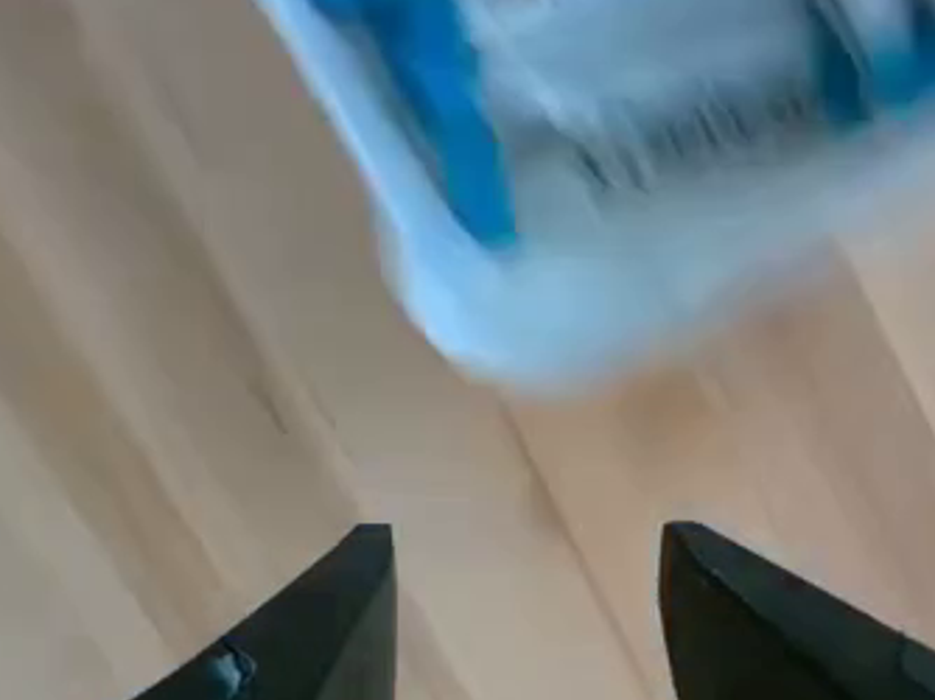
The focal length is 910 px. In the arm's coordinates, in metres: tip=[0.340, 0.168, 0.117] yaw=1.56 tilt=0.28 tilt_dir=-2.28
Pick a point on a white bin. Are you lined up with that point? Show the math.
White bin: at (547, 312)
Spot straight below the gripper: (613, 404)
Error right in the picture ≈ -0.009 m
Error up in the picture ≈ 0.026 m
Picture right, in the arm's axes = (cos(yaw), sin(yaw)) = (cos(1.56), sin(1.56)) = (0.011, 1.000)
Picture up, in the arm's axes = (-sin(yaw), cos(yaw)) = (-1.000, 0.011)
Move = error right * picture right + error up * picture up = -0.009 * (0.011, 1.000) + 0.026 * (-1.000, 0.011) = (-0.026, -0.009) m
Target = tip + move = (0.340, 0.168) + (-0.026, -0.009) = (0.314, 0.159) m
Distance to move = sqrt((-0.026)^2 + (-0.009)^2) = 0.028 m
Lined up (within 0.02 m)? 0.028 >= 0.02, so no
